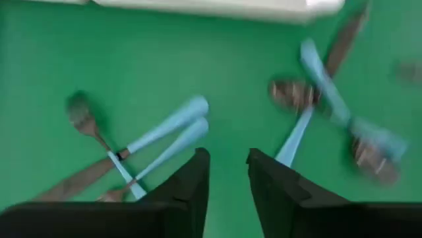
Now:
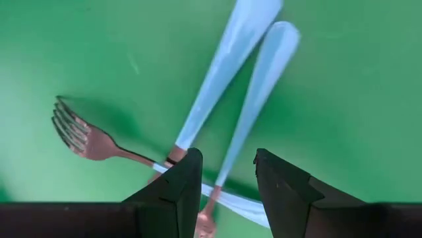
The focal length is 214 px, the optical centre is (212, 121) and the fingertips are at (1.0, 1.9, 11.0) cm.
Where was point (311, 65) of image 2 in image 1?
[208, 143]
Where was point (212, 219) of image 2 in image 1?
[122, 198]
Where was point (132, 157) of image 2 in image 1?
[100, 141]
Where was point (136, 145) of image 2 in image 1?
[105, 137]
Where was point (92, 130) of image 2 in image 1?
[89, 116]
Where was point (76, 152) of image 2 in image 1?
[70, 120]
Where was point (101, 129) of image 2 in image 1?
[94, 119]
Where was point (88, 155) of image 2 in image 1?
[77, 127]
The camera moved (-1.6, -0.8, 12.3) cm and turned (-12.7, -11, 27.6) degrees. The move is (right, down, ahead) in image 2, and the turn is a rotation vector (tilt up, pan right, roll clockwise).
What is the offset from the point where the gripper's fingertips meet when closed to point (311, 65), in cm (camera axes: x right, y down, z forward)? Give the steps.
Match in image 1: (208, 143)
Lens distortion: small
Corrected for the turn = (208, 143) rotated by (12.7, 11, -27.6) degrees = (248, 86)
Parallax in x = 248 - 311 = -63 px
Pixels from centre = 248 - 212 = 36 px
Depth = (focal length * move right - pixels from centre * move ahead) / parallax = (214 * (-1.6) - 36 * 12.3) / (-63) = (-342.4 - 442.8) / (-63) = -785.2 / (-63) = 12.5 cm
Right of the camera = (x - centre x) * depth / focal length = (311 - 212) * 12.5 / 214 = 5.8 cm
Down from the camera = (y - centre y) * depth / focal length = (65 - 121) * 12.5 / 214 = -3.3 cm
From the fingertips = (right, down, depth) - fingertips = (5.8, -3.3, 12.5) - (1.0, 1.9, 11.0) = (4.8, -5.2, 1.5) cm
Is that point where the fingertips would close? no
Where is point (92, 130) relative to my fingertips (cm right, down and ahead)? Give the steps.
Match in image 1: (89, 116)
Lens distortion: small
Corrected for the turn = (89, 116) rotated by (12.7, 11, -27.6) degrees = (137, 116)
Parallax in x = 137 - 92 = 45 px
Pixels from centre = 137 - 212 = -75 px
Depth = (focal length * move right - pixels from centre * move ahead) / parallax = (214 * (-1.6) - (-75) * 12.3) / 45 = (-342.4 - (-922.5)) / 45 = 580.1 / 45 = 12.9 cm
Right of the camera = (x - centre x) * depth / focal length = (92 - 212) * 12.9 / 214 = -7.2 cm
Down from the camera = (y - centre y) * depth / focal length = (130 - 121) * 12.9 / 214 = 0.5 cm
From the fingertips = (right, down, depth) - fingertips = (-7.2, 0.5, 12.9) - (1.0, 1.9, 11.0) = (-8.2, -1.4, 1.9) cm
Is that point where the fingertips would close? no
